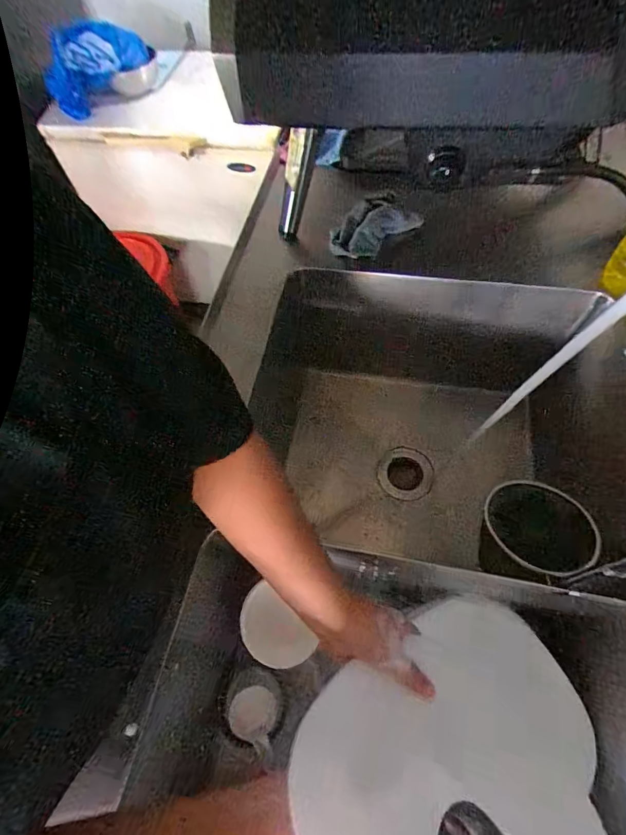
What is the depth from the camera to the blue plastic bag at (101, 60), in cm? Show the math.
Opposite edges: (59, 108), (138, 35)
True size across the line of sight ≈ 30.6 cm
Apparent size = √((138 − 59)² + (108 − 35)²) = 108 px
Focal length ≈ 390 px
Depth = focal length × true size / apparent size = 390 × 30.6 / 108 = 110.5 cm
